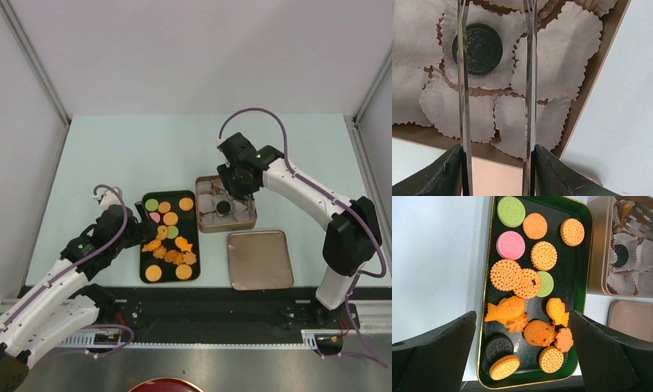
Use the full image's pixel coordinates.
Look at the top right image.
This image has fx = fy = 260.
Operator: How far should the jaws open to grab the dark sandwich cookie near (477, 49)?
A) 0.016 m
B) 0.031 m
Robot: B
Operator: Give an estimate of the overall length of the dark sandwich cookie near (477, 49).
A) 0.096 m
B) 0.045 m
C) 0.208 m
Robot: B
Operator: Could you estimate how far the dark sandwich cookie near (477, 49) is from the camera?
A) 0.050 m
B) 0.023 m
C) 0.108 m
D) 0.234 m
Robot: D
